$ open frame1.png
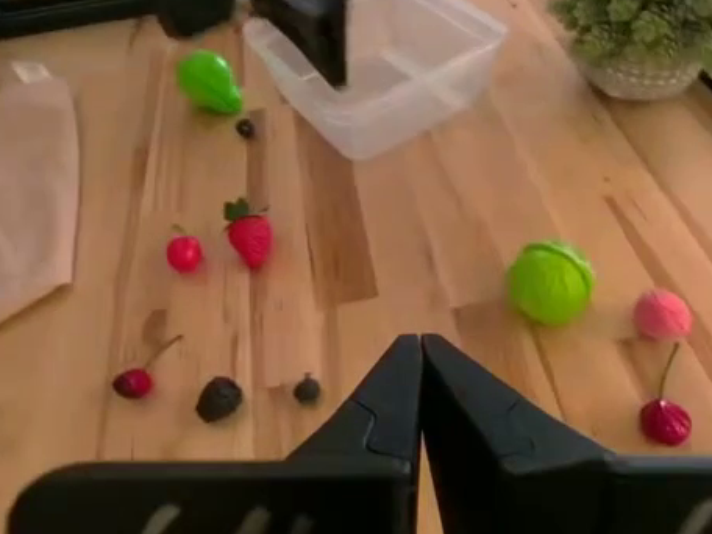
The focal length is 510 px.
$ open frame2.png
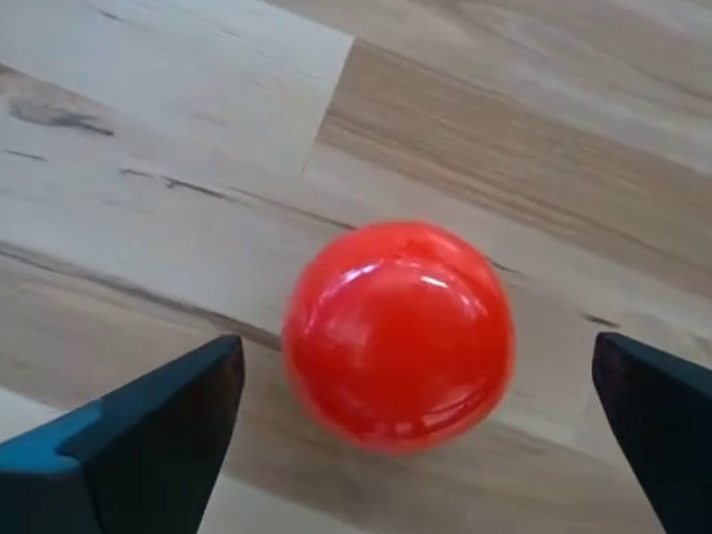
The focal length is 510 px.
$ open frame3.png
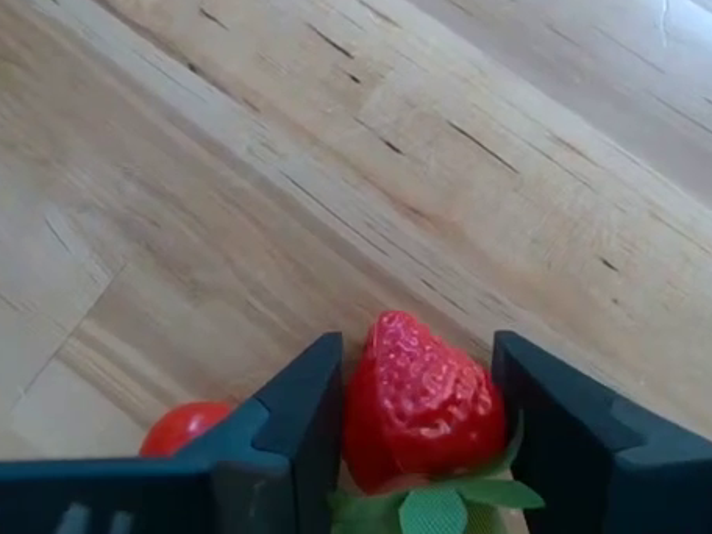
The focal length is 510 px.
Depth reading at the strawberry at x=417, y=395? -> 8.9 centimetres
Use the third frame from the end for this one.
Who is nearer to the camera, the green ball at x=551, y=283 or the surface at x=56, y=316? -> the green ball at x=551, y=283
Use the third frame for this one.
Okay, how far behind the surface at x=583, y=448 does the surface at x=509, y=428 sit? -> 2.5 centimetres
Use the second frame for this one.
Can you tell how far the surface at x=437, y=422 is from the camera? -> 11.5 centimetres
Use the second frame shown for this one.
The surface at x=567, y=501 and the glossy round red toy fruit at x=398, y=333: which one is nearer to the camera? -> the glossy round red toy fruit at x=398, y=333
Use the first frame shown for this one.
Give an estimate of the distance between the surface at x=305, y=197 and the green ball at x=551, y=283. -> 20.1 centimetres
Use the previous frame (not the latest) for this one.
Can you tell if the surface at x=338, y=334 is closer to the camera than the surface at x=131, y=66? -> yep
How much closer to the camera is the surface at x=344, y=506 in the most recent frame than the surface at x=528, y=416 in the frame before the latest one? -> 5.1 centimetres
